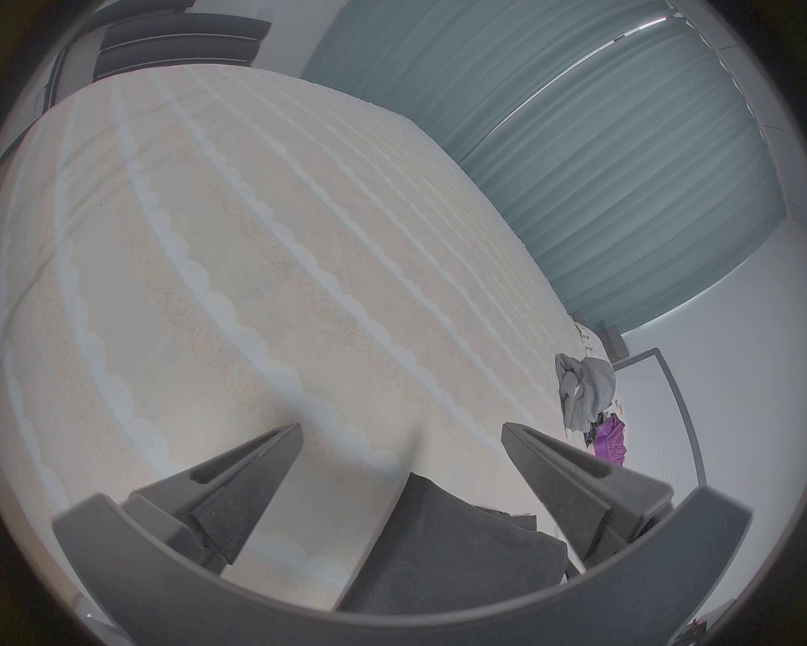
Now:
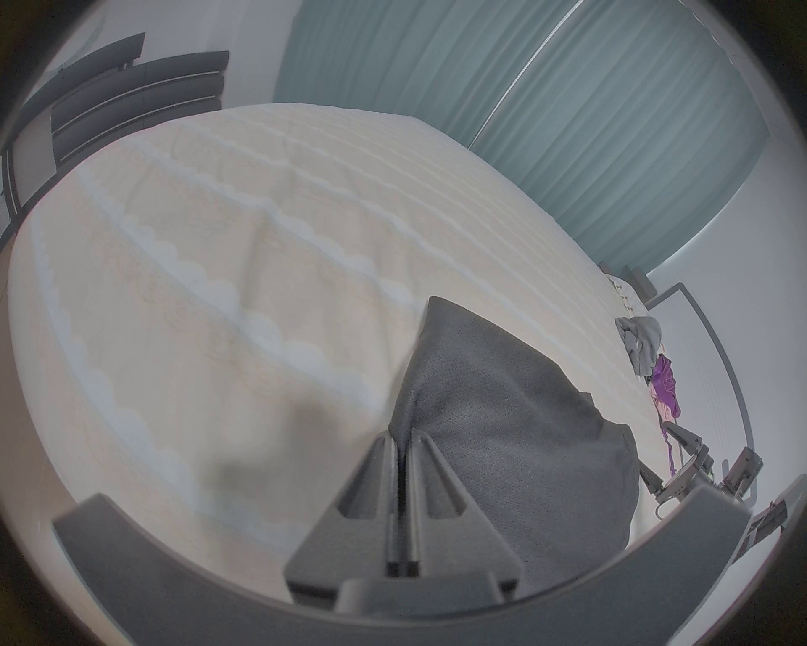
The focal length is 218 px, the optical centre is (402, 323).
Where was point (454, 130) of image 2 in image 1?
[452, 142]
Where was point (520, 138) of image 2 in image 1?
[517, 163]
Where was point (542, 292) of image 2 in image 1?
[377, 238]
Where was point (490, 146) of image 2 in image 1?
[484, 165]
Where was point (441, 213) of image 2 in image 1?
[277, 138]
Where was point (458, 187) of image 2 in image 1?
[358, 143]
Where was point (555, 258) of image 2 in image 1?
[476, 250]
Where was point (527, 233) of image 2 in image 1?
[441, 210]
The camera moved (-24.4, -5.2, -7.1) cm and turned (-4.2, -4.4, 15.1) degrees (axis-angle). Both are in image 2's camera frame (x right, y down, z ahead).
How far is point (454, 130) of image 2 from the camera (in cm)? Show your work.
Same point in image 1: (452, 142)
Lens distortion: too large to triangulate
Depth by eye ≈ 106.5 cm
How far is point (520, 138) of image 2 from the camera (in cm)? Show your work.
Same point in image 1: (517, 163)
Lens distortion: too large to triangulate
Depth by eye ≈ 97.0 cm
